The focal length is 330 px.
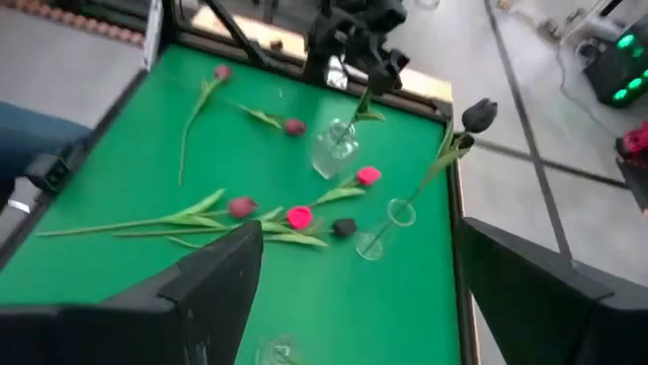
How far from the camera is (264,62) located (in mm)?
798

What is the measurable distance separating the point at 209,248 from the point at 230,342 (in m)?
0.024

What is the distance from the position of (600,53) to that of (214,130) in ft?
12.432

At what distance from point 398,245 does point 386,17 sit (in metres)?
0.405

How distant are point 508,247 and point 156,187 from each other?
611 mm

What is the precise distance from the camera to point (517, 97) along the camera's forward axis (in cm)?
251.2

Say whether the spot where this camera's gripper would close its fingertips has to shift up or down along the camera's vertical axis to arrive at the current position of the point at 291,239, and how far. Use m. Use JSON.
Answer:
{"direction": "down", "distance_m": 0.087}

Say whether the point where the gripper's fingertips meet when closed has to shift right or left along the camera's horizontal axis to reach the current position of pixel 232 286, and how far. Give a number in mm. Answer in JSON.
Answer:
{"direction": "left", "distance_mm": 33}

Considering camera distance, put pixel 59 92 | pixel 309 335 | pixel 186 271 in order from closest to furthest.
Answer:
pixel 186 271 → pixel 309 335 → pixel 59 92

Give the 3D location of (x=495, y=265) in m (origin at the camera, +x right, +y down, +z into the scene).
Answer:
(0.044, 0.021, 0.082)

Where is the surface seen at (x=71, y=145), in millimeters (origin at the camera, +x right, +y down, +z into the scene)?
(-436, -60, 565)

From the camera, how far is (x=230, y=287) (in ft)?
0.266

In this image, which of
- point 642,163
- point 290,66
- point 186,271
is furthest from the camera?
point 642,163

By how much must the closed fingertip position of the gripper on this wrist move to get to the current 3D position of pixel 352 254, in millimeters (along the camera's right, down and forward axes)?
(45, 119, 495)

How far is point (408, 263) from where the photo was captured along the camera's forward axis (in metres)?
0.622

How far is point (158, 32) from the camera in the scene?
0.724 meters

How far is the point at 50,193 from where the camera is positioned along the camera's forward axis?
0.527m

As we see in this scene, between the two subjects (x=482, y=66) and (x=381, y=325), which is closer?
(x=381, y=325)

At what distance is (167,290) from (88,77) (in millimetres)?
2057

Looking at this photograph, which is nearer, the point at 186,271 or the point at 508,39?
the point at 186,271

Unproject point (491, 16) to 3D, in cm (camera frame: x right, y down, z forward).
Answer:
(164.2, -158.2, 316.1)

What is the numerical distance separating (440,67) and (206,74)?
85.73 inches

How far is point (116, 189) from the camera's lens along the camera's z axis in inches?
22.35

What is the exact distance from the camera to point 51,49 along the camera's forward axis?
170.7 centimetres

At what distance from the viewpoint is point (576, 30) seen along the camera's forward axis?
124.98 inches

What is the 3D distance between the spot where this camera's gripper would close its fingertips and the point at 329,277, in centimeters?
48.7
